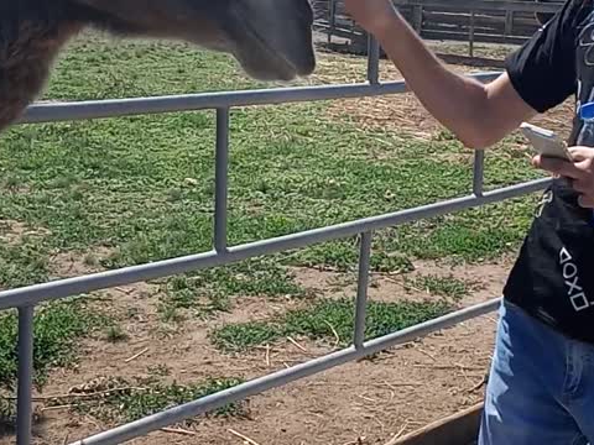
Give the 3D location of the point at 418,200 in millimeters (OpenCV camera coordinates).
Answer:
(762, -135, 7249)

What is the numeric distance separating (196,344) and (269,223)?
69.2 inches

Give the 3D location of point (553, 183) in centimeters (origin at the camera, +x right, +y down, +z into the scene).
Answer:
(50, -8, 226)

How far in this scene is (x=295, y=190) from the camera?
23.9 feet

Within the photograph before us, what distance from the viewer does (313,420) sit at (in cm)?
409

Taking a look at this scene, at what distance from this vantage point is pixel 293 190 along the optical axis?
7284mm

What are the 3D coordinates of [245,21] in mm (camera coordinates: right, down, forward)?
(-89, -349, 2018)

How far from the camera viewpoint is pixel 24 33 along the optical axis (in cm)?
203

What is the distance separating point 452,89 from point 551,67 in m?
0.24

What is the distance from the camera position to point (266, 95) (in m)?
3.26

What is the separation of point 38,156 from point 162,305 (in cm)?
289

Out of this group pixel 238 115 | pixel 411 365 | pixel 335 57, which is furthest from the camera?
pixel 335 57

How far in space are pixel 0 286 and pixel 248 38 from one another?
330 cm

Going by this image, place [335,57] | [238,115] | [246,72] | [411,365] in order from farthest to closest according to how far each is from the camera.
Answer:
1. [335,57]
2. [238,115]
3. [411,365]
4. [246,72]

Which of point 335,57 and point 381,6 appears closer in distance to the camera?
point 381,6

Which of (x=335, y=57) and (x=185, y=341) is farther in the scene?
(x=335, y=57)

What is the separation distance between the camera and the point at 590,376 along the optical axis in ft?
6.87

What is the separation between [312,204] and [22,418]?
422cm

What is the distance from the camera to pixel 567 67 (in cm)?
225

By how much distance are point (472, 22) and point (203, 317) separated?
1237cm

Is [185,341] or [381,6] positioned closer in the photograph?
[381,6]

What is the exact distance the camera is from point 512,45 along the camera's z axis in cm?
1752

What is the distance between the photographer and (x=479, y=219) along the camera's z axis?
6921mm
